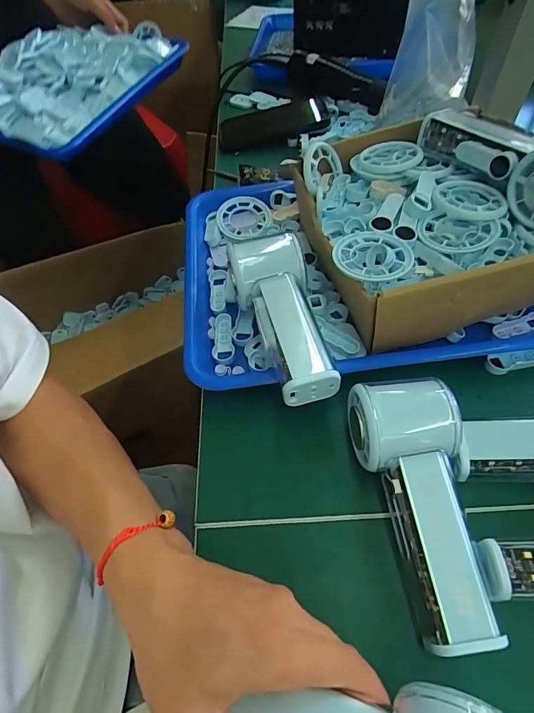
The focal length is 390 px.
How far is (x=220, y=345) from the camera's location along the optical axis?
34.5 centimetres

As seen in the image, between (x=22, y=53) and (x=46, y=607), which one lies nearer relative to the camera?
(x=46, y=607)

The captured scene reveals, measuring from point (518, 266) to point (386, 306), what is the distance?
86 mm

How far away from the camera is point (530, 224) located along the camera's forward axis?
0.297m

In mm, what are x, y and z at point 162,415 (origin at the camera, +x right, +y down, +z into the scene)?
(-157, 88, 593)

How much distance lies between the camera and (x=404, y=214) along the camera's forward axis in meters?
0.310

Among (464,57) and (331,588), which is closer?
(331,588)

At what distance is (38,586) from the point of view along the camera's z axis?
257 mm

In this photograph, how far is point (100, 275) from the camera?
2.684 feet

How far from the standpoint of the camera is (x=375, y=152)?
0.364m

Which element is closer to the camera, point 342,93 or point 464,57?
point 464,57

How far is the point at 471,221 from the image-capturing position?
11.80 inches

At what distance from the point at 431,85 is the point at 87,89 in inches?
17.75

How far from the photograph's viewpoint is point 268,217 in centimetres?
41.8

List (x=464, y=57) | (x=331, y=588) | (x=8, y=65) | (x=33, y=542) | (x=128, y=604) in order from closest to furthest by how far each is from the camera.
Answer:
(x=128, y=604) < (x=331, y=588) < (x=33, y=542) < (x=464, y=57) < (x=8, y=65)

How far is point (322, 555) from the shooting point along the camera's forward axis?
10.05 inches

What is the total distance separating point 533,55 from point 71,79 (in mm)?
568

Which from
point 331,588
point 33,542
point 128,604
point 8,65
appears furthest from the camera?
point 8,65

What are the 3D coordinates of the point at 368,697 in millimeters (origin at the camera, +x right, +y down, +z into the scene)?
(44, 148, 171)

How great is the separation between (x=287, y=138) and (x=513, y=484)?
18.75 inches

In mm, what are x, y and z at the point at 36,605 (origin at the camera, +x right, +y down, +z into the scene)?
(-144, 155, 245)

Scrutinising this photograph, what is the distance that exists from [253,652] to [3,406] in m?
0.216

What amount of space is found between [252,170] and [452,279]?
27.9 centimetres
